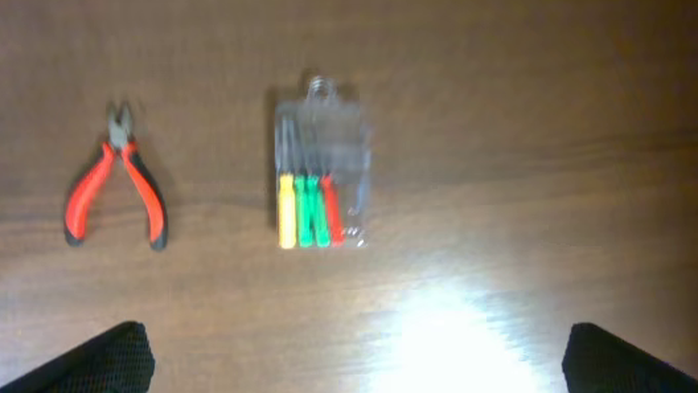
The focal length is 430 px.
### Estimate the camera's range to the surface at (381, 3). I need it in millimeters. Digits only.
335

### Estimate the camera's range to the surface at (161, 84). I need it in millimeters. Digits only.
325

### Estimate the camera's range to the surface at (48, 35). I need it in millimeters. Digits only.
313

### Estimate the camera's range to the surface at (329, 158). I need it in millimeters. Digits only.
346

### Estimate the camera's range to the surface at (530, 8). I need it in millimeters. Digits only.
348

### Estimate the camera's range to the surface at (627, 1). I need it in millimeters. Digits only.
356

